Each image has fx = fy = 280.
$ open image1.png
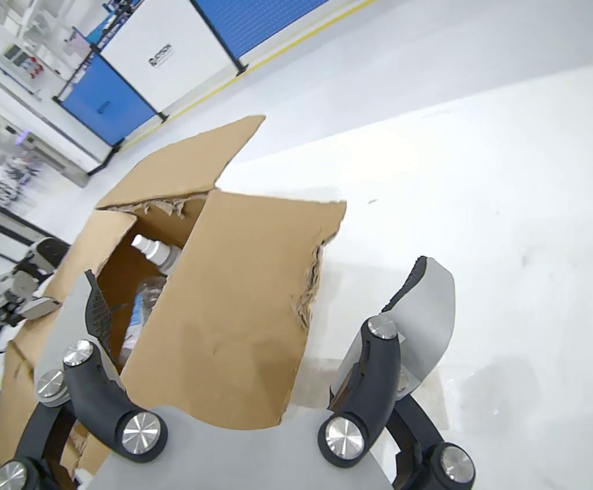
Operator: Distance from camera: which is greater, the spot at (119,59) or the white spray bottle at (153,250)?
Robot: the spot at (119,59)
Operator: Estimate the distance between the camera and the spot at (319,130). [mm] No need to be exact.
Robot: 1649mm
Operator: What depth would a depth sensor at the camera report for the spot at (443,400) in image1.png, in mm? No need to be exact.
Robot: 228mm
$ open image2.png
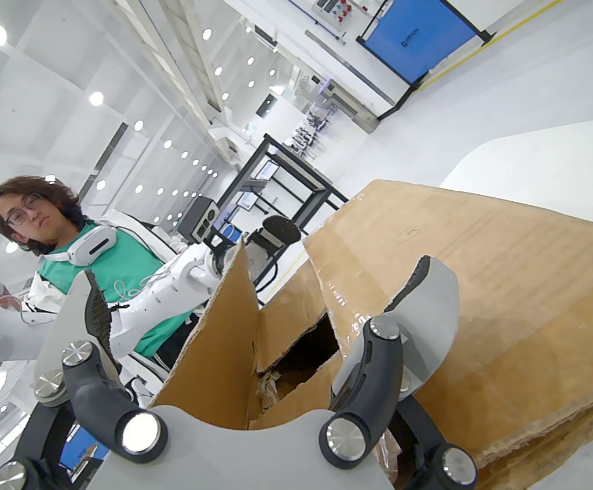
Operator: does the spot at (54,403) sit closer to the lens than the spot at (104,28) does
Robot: yep
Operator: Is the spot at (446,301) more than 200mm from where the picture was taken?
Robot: nope
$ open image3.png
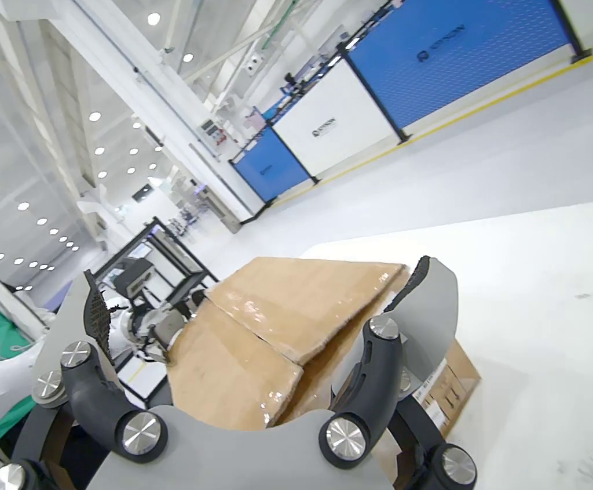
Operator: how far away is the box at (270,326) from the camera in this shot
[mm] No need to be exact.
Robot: 301mm
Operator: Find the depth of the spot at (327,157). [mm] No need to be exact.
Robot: 3872mm
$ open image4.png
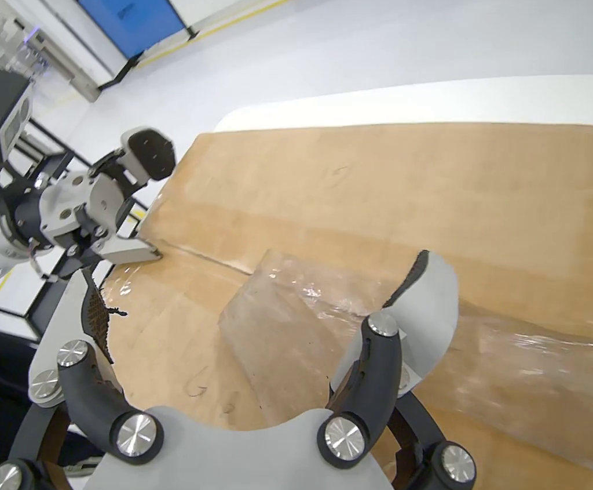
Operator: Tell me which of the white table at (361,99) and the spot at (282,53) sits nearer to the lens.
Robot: the white table at (361,99)
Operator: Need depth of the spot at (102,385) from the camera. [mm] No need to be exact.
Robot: 66mm
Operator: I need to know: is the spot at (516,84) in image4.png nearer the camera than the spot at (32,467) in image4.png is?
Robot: nope
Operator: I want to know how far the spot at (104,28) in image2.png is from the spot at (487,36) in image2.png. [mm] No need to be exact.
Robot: 4643mm
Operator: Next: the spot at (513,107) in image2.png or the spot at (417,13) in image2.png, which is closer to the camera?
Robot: the spot at (513,107) in image2.png
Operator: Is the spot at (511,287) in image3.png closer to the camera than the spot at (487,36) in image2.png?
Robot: yep
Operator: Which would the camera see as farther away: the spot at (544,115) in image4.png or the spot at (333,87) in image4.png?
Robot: the spot at (333,87) in image4.png
